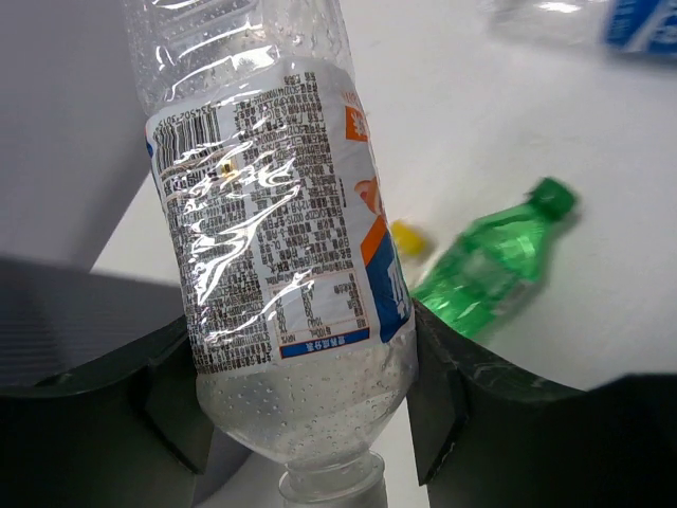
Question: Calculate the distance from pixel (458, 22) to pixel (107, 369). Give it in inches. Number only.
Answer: 16.0

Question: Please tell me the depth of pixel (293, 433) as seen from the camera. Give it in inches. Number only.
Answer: 3.8

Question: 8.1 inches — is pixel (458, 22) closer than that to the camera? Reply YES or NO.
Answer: NO.

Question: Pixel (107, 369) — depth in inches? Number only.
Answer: 3.2

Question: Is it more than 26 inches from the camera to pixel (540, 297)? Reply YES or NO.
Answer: NO.

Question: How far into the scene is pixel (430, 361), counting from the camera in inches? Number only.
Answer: 4.0

